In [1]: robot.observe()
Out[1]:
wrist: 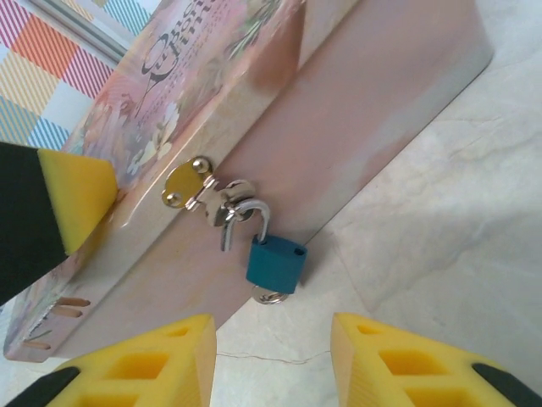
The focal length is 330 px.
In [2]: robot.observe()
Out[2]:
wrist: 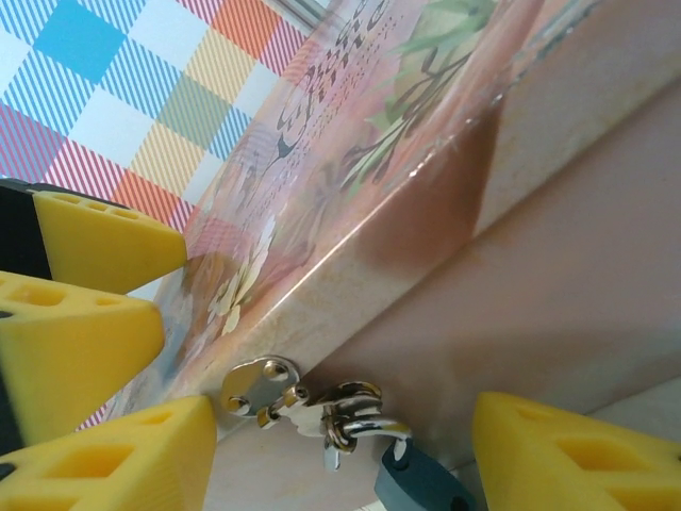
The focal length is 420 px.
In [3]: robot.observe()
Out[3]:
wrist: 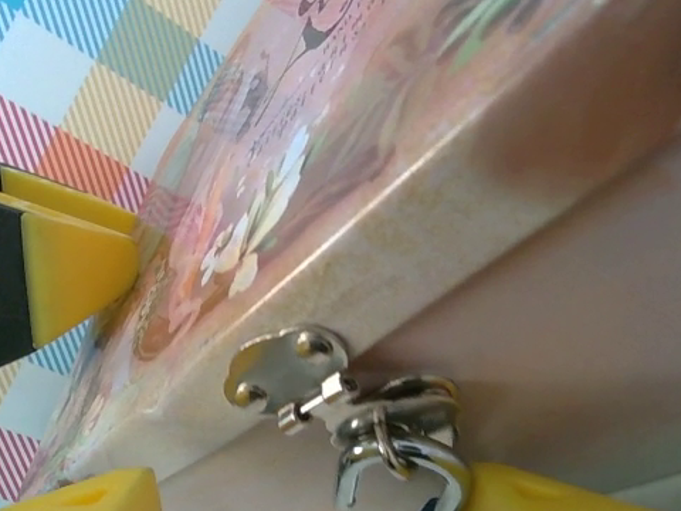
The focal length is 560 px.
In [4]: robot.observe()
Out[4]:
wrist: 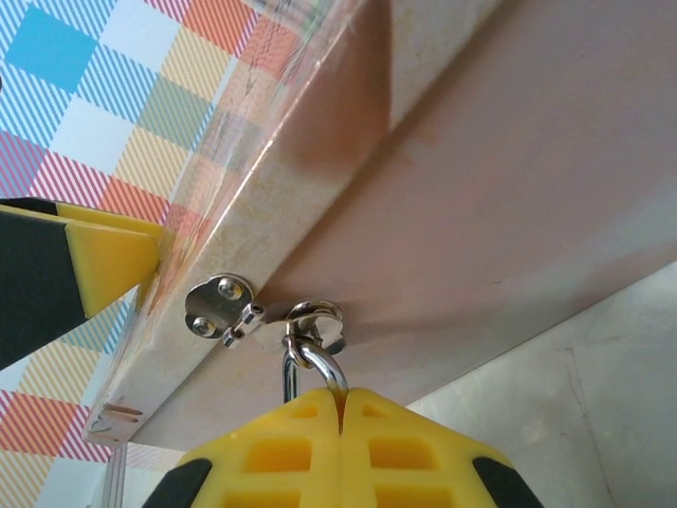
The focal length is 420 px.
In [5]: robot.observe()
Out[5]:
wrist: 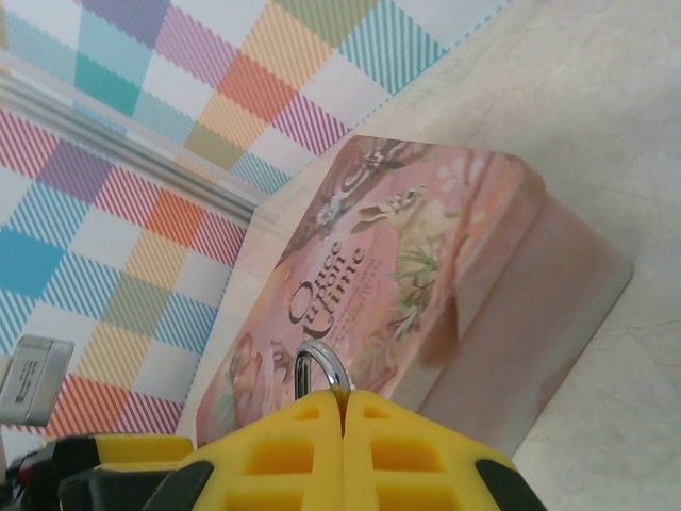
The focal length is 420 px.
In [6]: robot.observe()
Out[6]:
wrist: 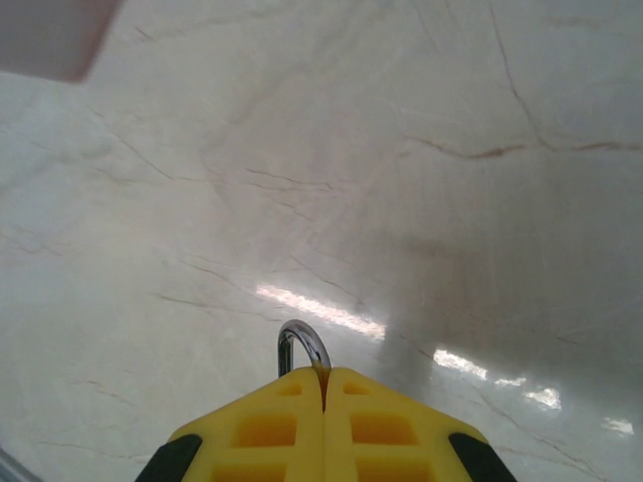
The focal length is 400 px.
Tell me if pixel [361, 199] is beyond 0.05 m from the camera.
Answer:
Yes.
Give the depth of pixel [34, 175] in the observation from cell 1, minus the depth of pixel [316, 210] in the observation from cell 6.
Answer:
-0.026 m.
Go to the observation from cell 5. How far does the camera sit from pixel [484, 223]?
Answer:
Approx. 0.149 m.
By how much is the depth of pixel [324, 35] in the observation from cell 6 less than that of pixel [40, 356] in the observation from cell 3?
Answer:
0.522 m.
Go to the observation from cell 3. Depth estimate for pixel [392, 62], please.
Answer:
Approx. 0.072 m.
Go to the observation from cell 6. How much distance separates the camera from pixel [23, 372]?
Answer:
Approx. 0.226 m.
